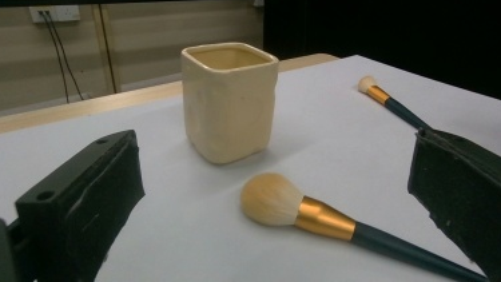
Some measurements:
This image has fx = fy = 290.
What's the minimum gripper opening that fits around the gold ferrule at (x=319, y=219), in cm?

Somewhere near 2.2 cm.

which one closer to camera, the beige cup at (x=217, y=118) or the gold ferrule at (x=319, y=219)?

The gold ferrule, I think.

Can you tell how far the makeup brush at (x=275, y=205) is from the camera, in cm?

The makeup brush at (x=275, y=205) sits about 23.3 cm away.

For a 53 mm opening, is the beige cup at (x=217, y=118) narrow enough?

No

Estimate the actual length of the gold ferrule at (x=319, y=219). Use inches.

That's around 1.8 in.

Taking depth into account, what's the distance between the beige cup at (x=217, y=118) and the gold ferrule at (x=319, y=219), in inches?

Looks like 5.0 in.

